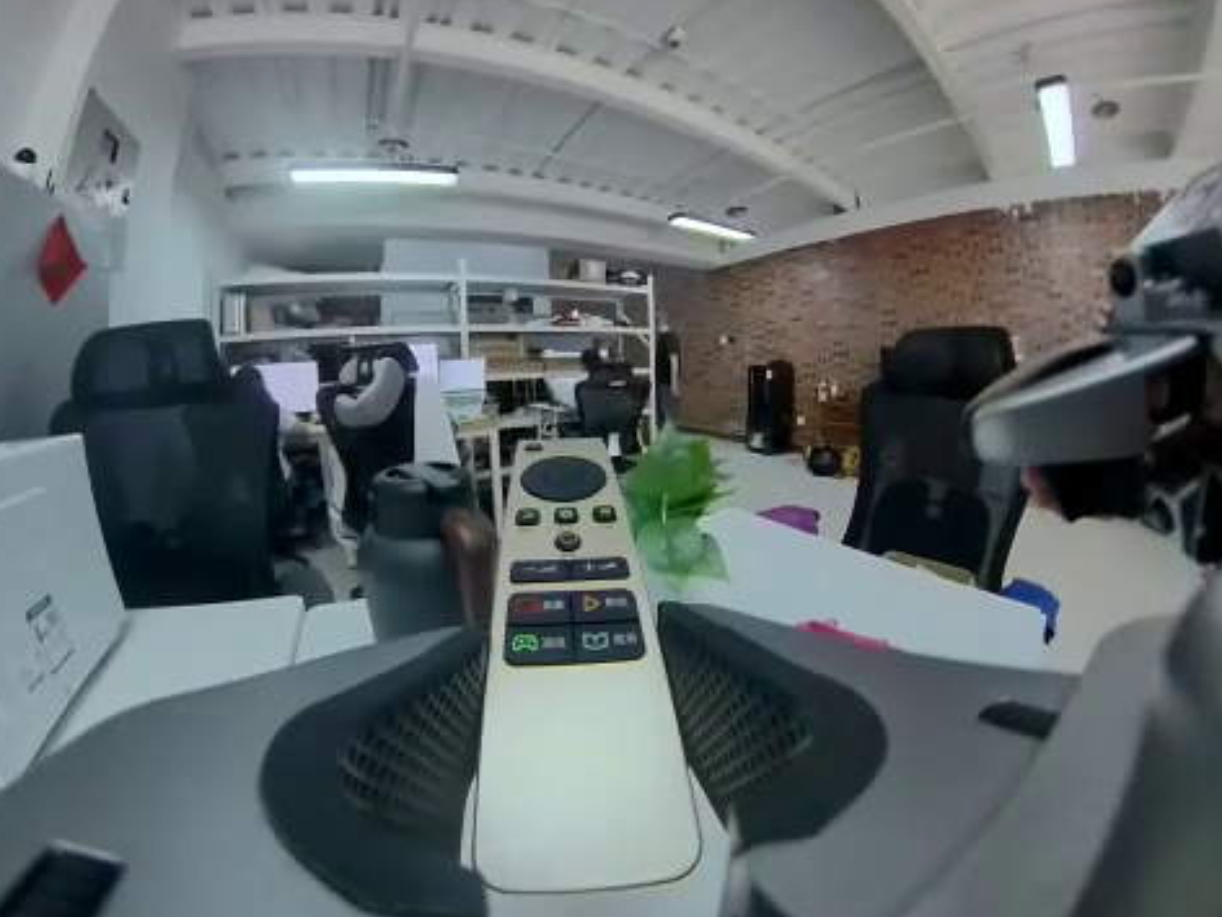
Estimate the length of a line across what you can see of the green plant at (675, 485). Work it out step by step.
True span ≈ 15.3 cm
Edge pixels: (665, 428), (693, 579)
Apparent span = √((693 − 665)² + (579 − 428)²) = 154 px
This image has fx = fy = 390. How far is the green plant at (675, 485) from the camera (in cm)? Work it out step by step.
Depth = focal length × true span ÷ apparent span = 390 × 15.3 ÷ 154 = 38.7 cm
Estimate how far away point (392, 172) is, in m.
2.270
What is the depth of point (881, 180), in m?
2.890
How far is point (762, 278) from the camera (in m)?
4.557
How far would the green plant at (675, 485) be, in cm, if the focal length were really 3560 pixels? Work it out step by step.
Depth = focal length × true span ÷ apparent span = 3560 × 15.3 ÷ 154 = 353.7 cm
